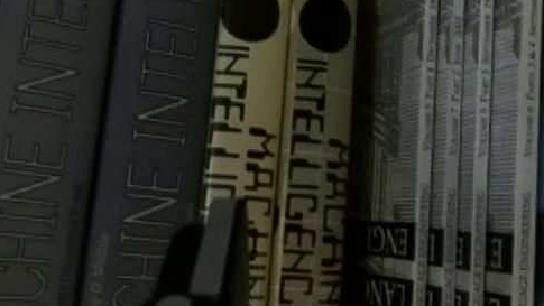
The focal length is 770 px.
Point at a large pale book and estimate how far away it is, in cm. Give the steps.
Pixel: (307, 252)
Opposite edges: (286, 65), (352, 70)
Span in pixels = √((352 - 286)² + (70 - 65)²) = 66 px
Actual span ≈ 2.6 cm
Distance from the camera = focal length · actual span / span in pixels = 770 · 2.6 / 66 = 30.3 cm
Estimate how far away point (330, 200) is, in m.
0.292
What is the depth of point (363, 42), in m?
0.315
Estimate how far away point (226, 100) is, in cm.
28.2
